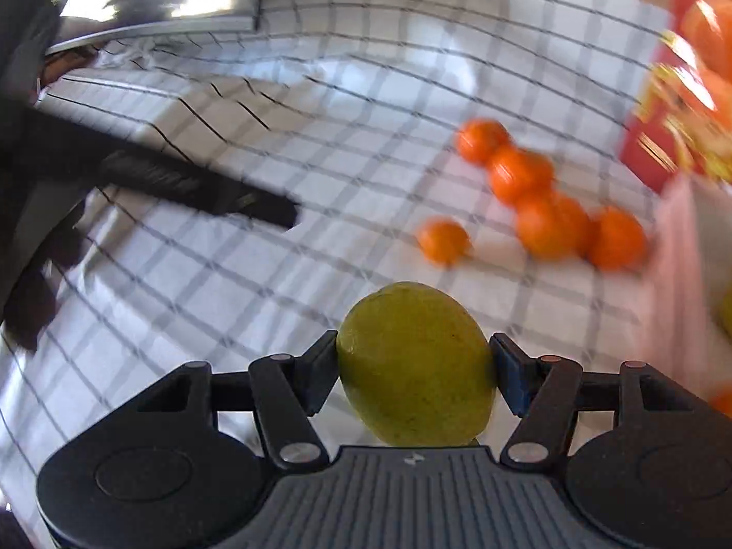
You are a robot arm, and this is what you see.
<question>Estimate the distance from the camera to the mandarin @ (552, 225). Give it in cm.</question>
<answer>22.6</answer>
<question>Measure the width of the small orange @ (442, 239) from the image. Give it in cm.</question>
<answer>3.1</answer>
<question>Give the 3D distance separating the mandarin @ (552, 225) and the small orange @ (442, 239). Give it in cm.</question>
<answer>6.8</answer>
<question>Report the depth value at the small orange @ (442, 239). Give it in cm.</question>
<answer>23.0</answer>
